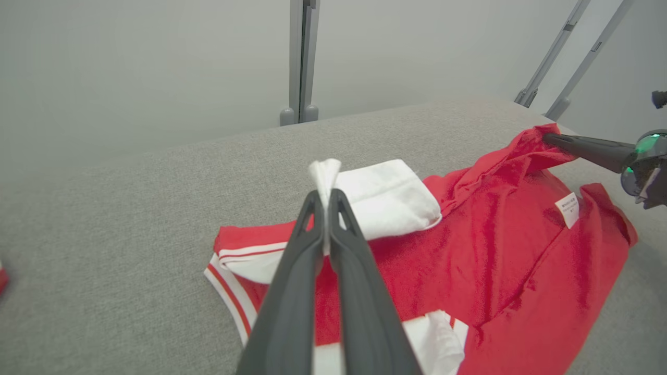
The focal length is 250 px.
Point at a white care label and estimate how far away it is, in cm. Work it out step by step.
Position in the image: (568, 203)
Edge pixels: (564, 197), (576, 220)
Span in the image = √((576 - 564)² + (220 - 197)²) = 26 px
Physical span ≈ 2.9 cm
Depth = focal length × physical span / span in the image = 250 × 2.9 / 26 = 27.9 cm
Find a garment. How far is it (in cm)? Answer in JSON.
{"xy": [517, 274], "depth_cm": 22.1}
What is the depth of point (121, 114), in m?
0.501
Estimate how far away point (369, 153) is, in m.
0.341
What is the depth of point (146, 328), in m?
0.166
